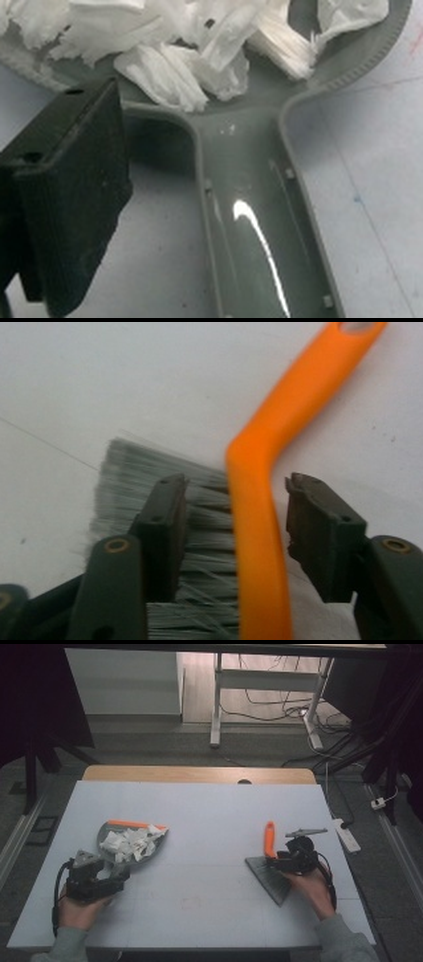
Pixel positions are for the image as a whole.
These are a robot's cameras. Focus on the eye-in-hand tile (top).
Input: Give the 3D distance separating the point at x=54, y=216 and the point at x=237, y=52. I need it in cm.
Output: approx. 10.1 cm
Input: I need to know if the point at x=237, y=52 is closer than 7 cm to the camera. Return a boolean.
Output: false
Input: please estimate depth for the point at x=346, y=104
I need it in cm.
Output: approx. 17.0 cm
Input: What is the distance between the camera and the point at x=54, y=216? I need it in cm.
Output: approx. 7.7 cm
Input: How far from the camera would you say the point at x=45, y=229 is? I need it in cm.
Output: approx. 7.8 cm
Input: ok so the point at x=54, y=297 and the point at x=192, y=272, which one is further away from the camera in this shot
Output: the point at x=192, y=272
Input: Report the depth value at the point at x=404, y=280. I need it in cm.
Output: approx. 14.1 cm
